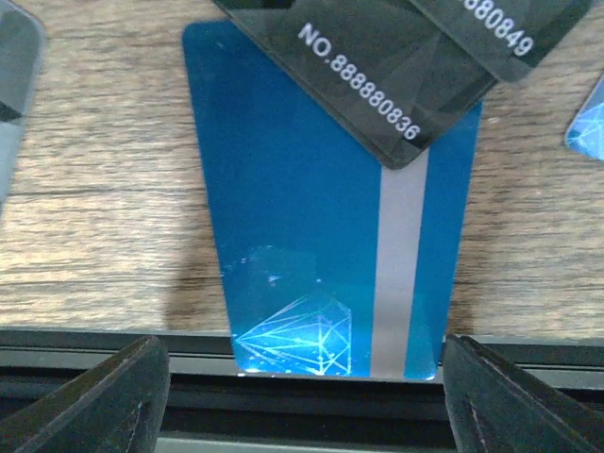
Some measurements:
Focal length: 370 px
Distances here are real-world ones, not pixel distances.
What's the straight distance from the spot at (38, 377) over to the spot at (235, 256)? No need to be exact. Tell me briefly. About 4 in, straight-line.
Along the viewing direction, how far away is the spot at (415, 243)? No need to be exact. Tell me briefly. It's 3 in away.
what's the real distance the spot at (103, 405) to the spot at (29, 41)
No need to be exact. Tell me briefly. I get 3 in.
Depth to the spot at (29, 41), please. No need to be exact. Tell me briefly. The spot at (29, 41) sits about 3 in away.
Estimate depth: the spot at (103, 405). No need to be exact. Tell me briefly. Roughly 3 in from the viewpoint.
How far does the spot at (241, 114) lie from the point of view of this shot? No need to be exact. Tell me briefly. 3 in, roughly.
